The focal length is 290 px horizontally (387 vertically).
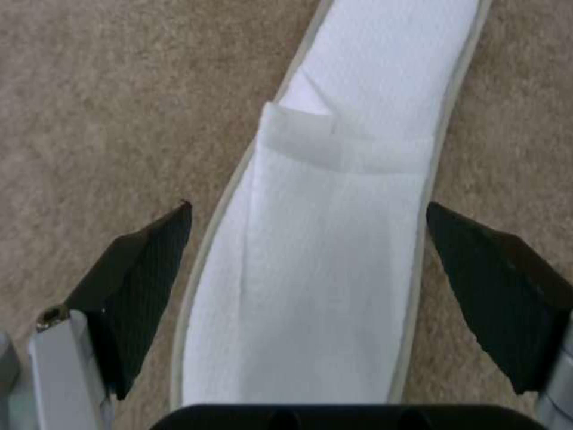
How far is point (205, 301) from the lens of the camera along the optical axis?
14.3 cm

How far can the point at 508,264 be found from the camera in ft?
0.263

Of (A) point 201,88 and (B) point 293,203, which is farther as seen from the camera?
(A) point 201,88

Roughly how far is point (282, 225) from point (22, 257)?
5.79 inches

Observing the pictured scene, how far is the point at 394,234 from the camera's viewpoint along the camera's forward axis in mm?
144

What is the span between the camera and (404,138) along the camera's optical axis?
0.151 metres

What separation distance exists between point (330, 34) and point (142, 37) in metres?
0.117

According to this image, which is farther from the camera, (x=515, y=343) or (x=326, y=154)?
(x=326, y=154)

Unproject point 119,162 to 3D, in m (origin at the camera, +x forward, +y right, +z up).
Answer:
(0.164, -0.097, 0.023)

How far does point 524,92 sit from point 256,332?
6.80 inches

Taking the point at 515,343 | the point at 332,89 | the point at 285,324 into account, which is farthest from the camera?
the point at 332,89

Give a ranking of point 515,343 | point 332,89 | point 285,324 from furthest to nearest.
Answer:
point 332,89
point 285,324
point 515,343

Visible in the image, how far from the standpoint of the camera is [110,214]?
159 mm

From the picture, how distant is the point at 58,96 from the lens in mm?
175

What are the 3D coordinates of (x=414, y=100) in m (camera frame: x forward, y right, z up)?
(0.154, 0.069, 0.046)

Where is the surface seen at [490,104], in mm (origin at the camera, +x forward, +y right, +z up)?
(155, 112, 46)

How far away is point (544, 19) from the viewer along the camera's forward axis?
162mm

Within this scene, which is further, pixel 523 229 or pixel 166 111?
pixel 166 111

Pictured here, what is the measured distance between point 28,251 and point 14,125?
63 mm

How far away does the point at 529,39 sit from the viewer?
0.160m

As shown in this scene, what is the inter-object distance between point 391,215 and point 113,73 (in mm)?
177

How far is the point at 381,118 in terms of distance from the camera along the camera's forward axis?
0.504 feet

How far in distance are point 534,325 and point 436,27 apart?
0.135m
